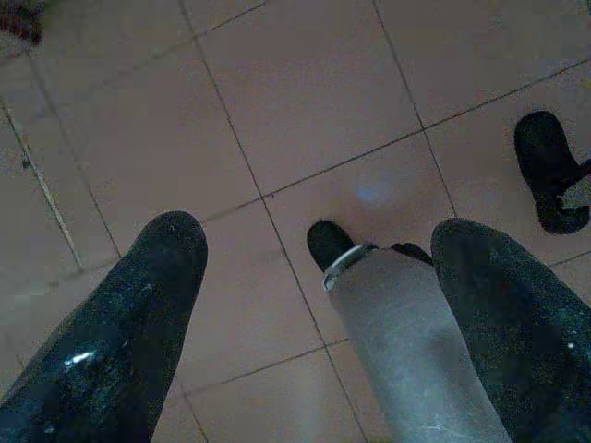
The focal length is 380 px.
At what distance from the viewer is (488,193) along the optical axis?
607mm

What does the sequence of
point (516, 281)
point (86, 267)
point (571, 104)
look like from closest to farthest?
1. point (516, 281)
2. point (571, 104)
3. point (86, 267)

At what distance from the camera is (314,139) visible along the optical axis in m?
0.624

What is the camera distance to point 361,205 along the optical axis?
0.630 m

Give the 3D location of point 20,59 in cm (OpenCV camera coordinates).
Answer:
(-49.5, -28.6, 65.2)

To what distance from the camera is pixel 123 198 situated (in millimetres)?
669

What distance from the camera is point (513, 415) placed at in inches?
2.77

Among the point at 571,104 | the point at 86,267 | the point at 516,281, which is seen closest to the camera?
the point at 516,281

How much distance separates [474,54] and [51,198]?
77.8 centimetres

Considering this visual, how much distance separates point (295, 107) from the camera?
619 millimetres

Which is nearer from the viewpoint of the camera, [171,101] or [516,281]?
[516,281]

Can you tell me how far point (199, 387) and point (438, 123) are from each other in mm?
647

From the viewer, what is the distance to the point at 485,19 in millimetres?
576

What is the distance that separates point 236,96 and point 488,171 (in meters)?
0.435

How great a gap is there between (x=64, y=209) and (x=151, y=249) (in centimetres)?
73.2

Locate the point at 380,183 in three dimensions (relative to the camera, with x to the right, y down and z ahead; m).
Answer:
(0.136, -0.062, 0.622)

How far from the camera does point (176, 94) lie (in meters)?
0.634

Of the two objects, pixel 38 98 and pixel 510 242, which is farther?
pixel 38 98

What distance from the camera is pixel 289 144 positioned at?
62.9 cm

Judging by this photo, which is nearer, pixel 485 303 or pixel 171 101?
pixel 485 303

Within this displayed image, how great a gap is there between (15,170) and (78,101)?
18.5cm

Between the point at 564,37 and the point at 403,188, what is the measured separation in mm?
334

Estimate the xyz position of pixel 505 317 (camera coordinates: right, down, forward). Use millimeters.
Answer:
(39, 19, 70)
